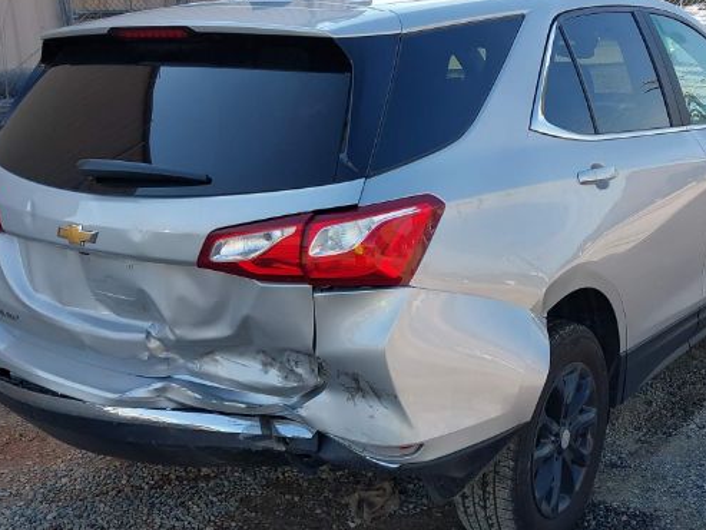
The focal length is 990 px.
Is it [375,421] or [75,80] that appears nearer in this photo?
[375,421]

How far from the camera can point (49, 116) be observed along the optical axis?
128 inches

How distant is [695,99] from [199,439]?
2660 millimetres

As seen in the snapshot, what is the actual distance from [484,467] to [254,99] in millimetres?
1242

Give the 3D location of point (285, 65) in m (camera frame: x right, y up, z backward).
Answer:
(-0.19, 0.56, -2.84)

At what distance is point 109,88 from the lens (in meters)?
3.13

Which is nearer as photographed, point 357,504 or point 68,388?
point 68,388

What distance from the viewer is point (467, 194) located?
108 inches

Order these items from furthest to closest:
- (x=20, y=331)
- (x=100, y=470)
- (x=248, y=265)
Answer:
(x=100, y=470), (x=20, y=331), (x=248, y=265)

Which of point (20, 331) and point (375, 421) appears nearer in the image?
point (375, 421)

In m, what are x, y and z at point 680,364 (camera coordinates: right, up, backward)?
(1.68, -0.51, -4.97)

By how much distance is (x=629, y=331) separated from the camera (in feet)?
11.8

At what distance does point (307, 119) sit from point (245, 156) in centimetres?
19

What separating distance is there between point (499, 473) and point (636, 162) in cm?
126

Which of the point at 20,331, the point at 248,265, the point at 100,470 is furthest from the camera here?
the point at 100,470

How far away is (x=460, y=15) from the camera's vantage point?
3.12 meters

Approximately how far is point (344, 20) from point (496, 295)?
90cm

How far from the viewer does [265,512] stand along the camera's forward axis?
11.9 feet

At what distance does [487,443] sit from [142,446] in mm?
980

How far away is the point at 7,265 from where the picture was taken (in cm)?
315

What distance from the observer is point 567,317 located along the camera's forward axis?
3330mm

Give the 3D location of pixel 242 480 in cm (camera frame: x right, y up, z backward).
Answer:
(-42, -83, -387)

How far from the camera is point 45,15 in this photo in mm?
10368
